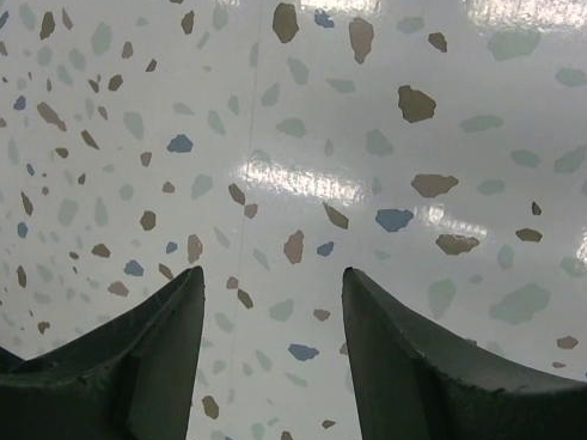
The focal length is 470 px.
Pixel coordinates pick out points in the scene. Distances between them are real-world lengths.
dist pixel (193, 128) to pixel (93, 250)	135 millimeters
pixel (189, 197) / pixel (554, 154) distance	197 millimeters
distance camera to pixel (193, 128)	277 millimeters
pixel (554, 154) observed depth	202 millimeters
